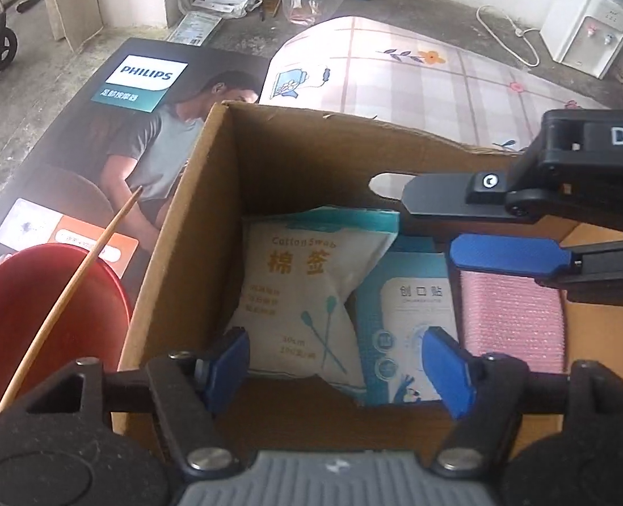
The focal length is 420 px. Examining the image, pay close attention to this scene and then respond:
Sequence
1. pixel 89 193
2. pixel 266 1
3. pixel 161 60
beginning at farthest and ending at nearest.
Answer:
pixel 266 1 → pixel 161 60 → pixel 89 193

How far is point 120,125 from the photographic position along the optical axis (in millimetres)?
436

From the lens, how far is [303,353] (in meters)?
0.25

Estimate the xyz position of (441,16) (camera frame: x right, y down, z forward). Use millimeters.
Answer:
(499, -920, 1409)

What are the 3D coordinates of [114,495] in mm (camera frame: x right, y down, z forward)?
(-29, 36, 50)

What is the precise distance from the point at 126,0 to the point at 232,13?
0.38 m

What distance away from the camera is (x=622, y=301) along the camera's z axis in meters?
0.14

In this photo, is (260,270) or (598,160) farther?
(260,270)

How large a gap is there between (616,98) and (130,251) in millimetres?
1811

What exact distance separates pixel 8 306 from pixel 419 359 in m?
0.32

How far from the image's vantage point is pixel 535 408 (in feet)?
0.27

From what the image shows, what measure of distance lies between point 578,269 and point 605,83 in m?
1.80

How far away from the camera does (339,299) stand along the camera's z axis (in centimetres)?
26.7

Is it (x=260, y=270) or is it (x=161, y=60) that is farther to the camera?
(x=161, y=60)

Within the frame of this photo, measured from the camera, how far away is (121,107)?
1.479ft

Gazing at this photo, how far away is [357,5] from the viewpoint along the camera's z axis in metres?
1.38

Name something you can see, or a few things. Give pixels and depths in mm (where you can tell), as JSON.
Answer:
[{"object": "red bucket", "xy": [11, 303], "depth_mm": 283}, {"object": "wooden stick", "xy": [68, 289], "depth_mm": 259}, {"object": "blue plaster pack", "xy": [412, 315], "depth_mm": 285}, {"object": "open cardboard box", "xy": [173, 258], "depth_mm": 197}, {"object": "water dispenser", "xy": [593, 26]}, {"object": "pink sponge", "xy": [511, 321], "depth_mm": 278}]

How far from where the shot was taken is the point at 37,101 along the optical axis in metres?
1.04
